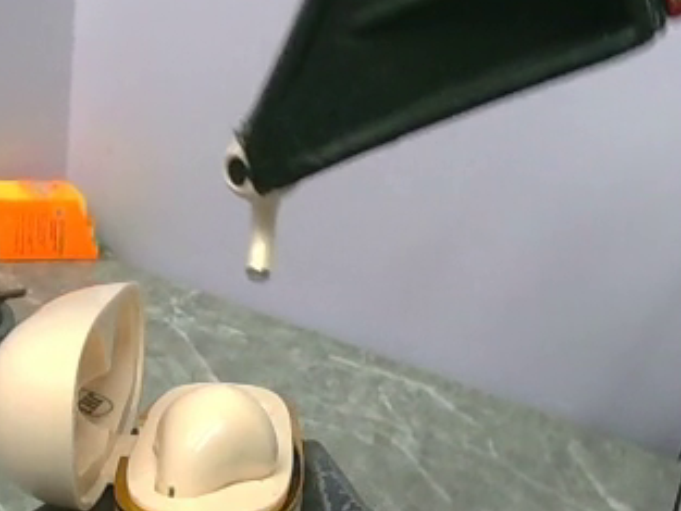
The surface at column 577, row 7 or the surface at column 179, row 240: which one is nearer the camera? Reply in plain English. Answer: The nearer to the camera, of the surface at column 577, row 7 and the surface at column 179, row 240, is the surface at column 577, row 7.
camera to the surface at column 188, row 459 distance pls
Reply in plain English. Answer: The surface at column 188, row 459 lies at roughly 9.3 cm from the camera.
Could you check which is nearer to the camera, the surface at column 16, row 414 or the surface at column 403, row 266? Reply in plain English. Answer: Weighing the surface at column 16, row 414 against the surface at column 403, row 266 for camera distance, the nearer is the surface at column 16, row 414.
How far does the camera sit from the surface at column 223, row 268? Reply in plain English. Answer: From the viewpoint of this photo, the surface at column 223, row 268 is 91.3 cm away.
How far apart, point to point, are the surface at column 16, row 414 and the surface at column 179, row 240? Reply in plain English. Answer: Measured in 3D, the distance from the surface at column 16, row 414 to the surface at column 179, row 240 is 85.6 cm.
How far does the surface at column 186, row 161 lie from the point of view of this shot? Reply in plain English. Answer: The estimated depth of the surface at column 186, row 161 from the camera is 90.8 cm.
